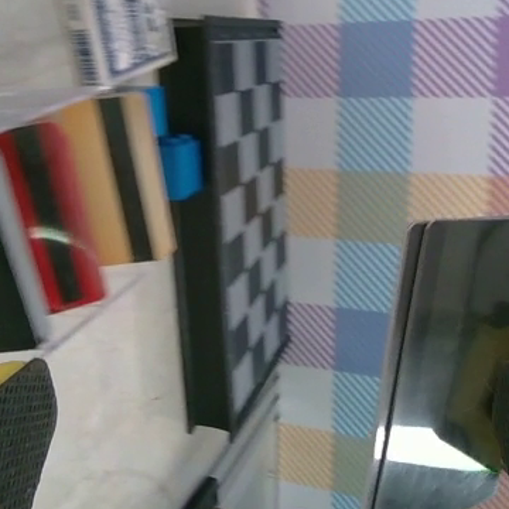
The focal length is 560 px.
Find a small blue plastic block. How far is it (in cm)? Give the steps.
Pixel: (181, 150)
Opposite edges: (178, 134), (186, 199)
Size in pixels = √((186 − 178)² + (199 − 134)²) = 65 px
True size ≈ 4.7 cm
Depth = focal length × true size / size in pixels = 560 × 4.7 / 65 = 40.5 cm
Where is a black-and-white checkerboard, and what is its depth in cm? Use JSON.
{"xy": [246, 65], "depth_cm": 47.6}
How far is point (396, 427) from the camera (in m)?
0.133
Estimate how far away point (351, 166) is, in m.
0.681
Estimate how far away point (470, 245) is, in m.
0.132
